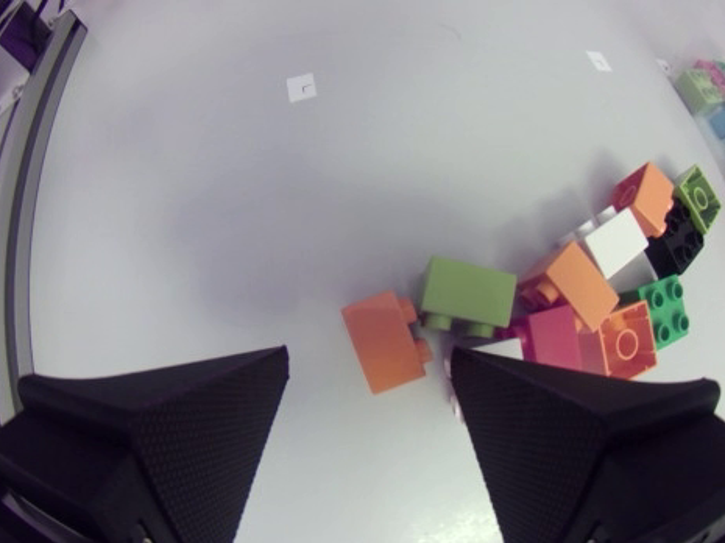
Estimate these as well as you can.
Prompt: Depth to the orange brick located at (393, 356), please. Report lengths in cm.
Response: 11.4 cm.

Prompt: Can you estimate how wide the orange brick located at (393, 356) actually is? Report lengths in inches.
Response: My estimate is 0.8 in.

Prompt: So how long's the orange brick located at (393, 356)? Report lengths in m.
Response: About 0.030 m, I think.

